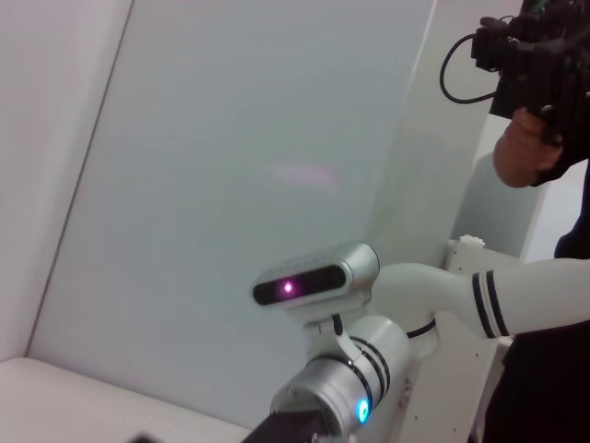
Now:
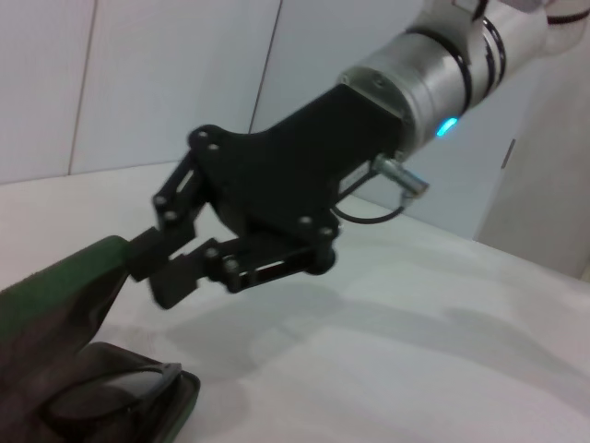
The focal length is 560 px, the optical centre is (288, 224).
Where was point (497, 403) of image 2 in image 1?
out of view
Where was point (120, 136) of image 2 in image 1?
out of view
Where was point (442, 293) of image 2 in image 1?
out of view
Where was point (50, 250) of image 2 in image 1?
out of view
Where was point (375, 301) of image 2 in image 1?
out of view
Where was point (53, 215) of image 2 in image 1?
out of view
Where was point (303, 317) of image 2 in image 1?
out of view
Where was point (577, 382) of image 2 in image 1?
out of view
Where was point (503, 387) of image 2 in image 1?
out of view
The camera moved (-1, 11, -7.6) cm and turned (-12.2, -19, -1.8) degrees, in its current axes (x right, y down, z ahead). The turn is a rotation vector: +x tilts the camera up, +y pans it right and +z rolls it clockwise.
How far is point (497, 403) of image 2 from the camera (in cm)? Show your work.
Match in image 1: out of view, so can't triangulate
Depth: about 39.7 cm
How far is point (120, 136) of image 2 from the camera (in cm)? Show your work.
Match in image 1: out of view, so can't triangulate
Depth: about 62.9 cm
